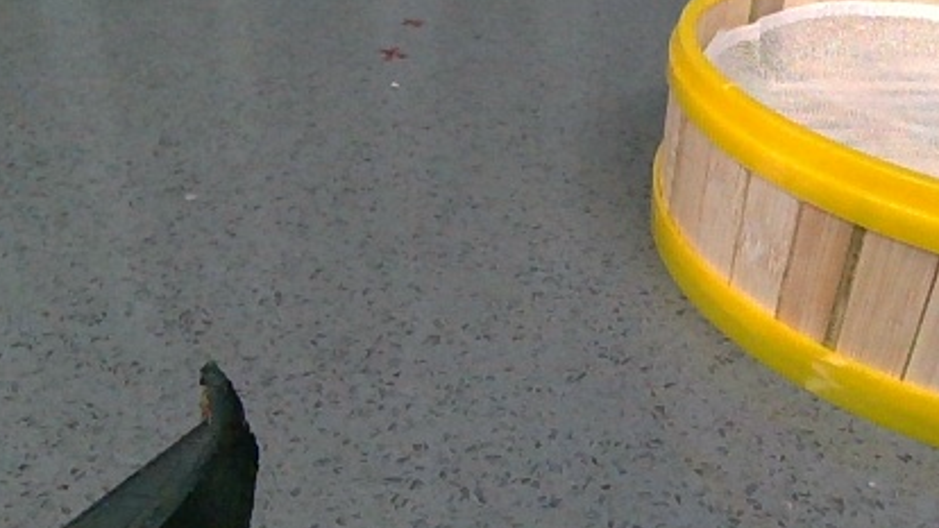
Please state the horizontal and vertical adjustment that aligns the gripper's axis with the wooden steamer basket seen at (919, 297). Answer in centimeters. Right by 7.8 cm and down by 4.4 cm
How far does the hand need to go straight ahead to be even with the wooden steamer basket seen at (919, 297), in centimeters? Approx. 9.7 cm
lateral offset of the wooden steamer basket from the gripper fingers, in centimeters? Right by 7.8 cm
